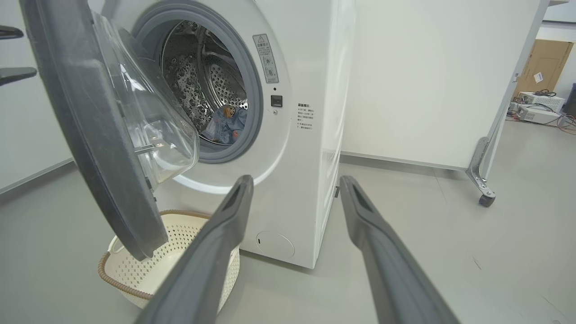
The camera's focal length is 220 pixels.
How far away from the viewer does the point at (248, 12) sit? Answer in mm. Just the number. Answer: 344
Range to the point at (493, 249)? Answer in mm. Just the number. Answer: 665
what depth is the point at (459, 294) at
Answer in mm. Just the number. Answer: 547
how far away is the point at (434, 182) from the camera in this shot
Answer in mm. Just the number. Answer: 1023
